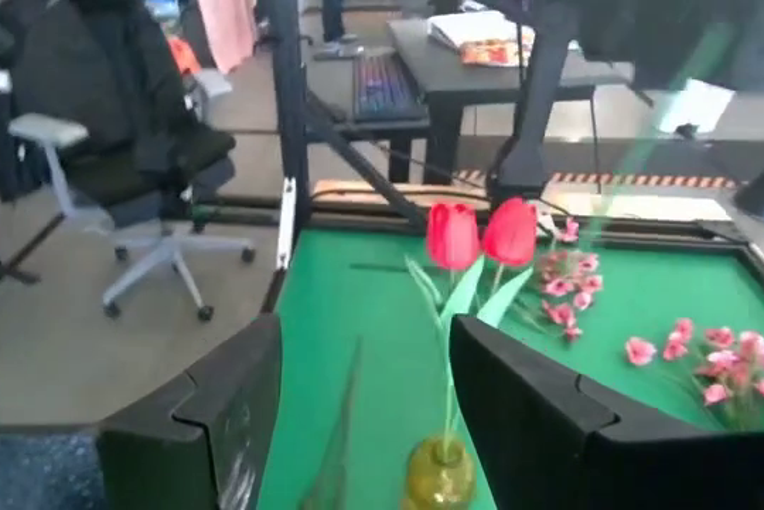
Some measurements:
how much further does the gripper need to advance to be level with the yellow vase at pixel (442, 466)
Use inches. Projected onto the approach axis, the distance from the fingertips to the yellow vase at pixel (442, 466) comes to 7.9 inches.
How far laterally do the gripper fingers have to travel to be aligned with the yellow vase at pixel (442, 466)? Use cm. Taken left-right from the claw, the yellow vase at pixel (442, 466) is located 8.8 centimetres right.
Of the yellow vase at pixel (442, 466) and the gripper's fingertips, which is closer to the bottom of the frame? The yellow vase at pixel (442, 466) is closer to the bottom edge than the gripper's fingertips.
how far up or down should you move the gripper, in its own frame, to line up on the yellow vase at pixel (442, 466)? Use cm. For the arm to point straight at the yellow vase at pixel (442, 466), its up/down shift in the end effector's frame is 24.4 centimetres down.
